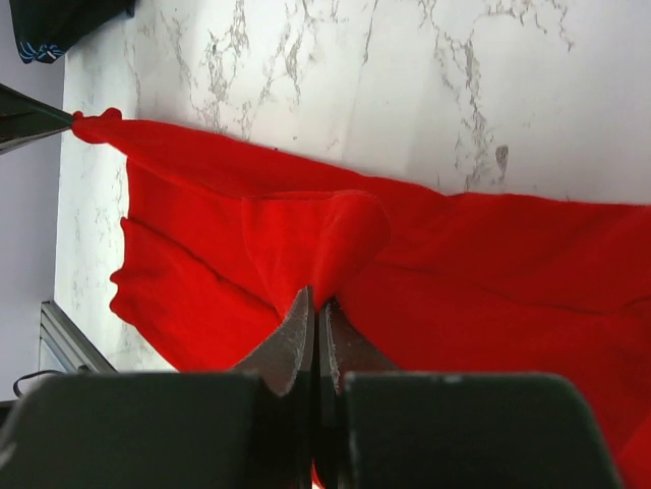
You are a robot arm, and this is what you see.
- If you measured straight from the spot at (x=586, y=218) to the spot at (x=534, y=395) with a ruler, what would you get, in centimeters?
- ~20.1 cm
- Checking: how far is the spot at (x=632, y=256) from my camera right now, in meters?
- ~0.184 m
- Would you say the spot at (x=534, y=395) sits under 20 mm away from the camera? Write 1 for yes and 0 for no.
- 0
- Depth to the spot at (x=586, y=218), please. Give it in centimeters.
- ~19.7 cm
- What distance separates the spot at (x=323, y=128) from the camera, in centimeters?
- ~30.7 cm
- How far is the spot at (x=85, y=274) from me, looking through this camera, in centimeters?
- ~61.9 cm
